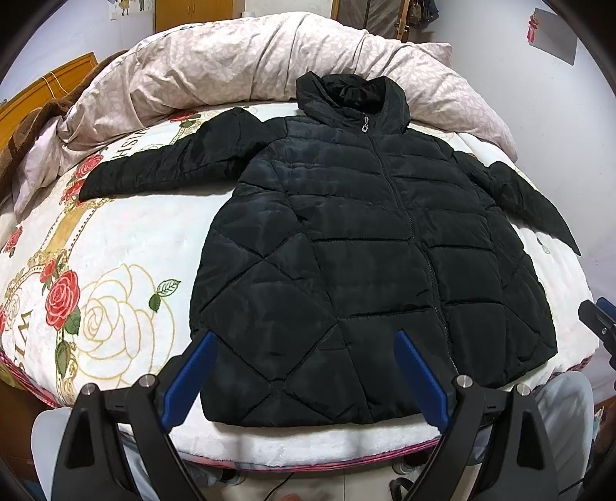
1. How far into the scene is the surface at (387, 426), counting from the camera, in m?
0.18 m
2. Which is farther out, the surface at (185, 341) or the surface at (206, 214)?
the surface at (206, 214)
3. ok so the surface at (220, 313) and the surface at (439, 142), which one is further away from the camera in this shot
the surface at (439, 142)
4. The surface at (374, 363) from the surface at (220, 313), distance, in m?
0.14 m
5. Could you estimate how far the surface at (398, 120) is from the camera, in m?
0.40 m
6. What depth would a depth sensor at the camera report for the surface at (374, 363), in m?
0.18 m
